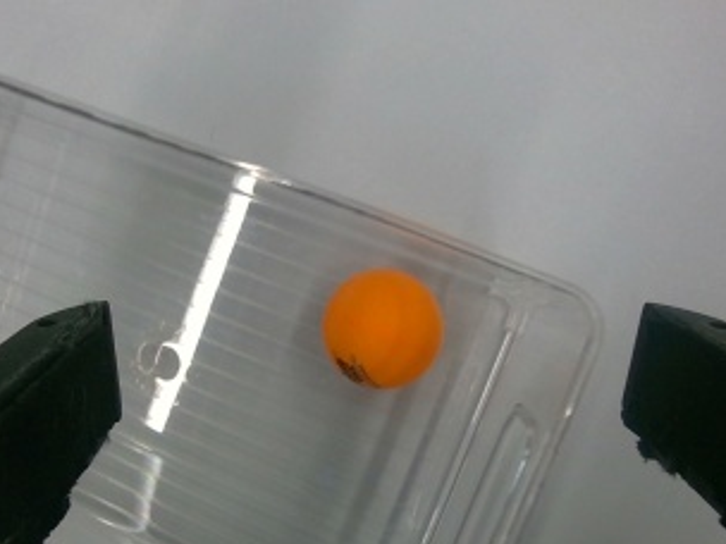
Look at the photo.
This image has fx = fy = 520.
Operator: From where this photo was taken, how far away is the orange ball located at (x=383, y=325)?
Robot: 16.7 cm.
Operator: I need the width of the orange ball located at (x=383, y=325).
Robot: 4.0 cm.
